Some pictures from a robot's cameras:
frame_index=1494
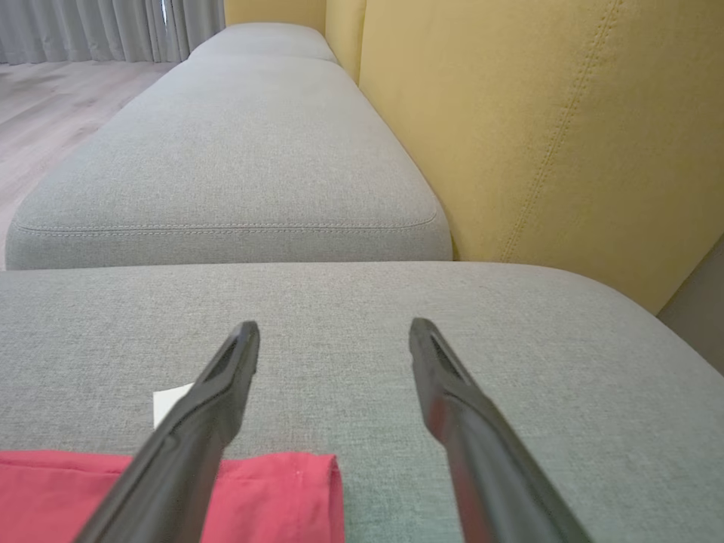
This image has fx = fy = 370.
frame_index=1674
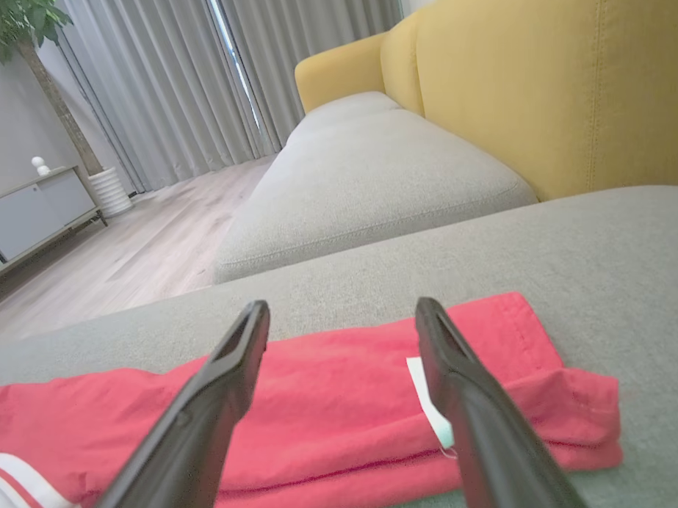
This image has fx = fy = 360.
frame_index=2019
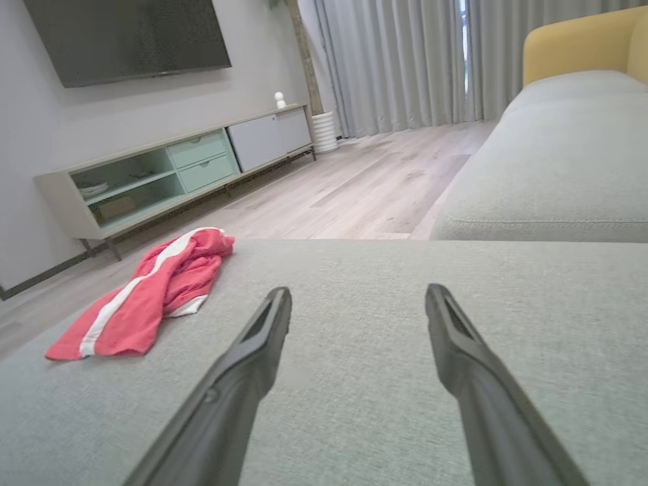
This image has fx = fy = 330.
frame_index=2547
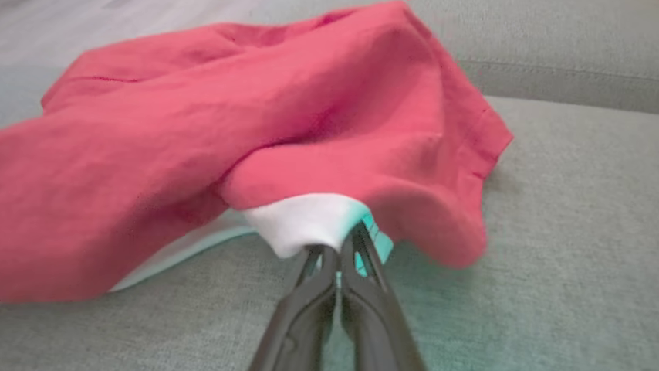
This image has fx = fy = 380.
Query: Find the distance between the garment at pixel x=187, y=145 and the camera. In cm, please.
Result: 12.7
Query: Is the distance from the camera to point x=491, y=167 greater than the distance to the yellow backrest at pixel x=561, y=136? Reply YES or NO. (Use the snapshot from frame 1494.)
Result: YES
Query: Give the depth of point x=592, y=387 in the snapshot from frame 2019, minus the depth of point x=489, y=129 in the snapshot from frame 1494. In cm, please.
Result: -30.5
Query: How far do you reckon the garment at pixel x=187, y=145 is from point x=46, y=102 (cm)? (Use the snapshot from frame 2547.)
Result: 10.2
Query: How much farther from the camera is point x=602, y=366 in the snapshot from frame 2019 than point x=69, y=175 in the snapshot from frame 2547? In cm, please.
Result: 5.3
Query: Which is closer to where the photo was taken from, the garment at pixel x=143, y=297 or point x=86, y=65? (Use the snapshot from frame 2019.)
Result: garment at pixel x=143, y=297
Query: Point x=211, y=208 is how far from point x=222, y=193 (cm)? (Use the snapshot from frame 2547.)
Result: 2.7
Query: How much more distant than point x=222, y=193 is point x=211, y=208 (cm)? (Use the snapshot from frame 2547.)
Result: 2.3
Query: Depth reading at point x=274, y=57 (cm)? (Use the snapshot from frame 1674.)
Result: 331.4
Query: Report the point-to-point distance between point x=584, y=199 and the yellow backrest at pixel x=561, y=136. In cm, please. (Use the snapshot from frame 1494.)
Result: 7.4
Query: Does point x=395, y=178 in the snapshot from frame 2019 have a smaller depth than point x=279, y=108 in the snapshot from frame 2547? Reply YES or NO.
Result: NO
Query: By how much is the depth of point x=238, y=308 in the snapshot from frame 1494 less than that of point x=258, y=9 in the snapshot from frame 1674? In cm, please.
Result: 291.3
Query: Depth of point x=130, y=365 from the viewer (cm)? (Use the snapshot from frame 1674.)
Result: 30.5
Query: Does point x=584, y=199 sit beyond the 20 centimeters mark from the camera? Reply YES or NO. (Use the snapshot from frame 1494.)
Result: YES
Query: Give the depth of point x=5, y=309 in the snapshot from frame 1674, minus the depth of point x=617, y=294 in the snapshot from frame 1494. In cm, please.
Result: 141.6
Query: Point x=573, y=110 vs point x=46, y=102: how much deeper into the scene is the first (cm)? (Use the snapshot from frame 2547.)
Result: 7.8
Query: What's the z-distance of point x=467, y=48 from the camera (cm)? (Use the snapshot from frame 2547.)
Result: 38.6
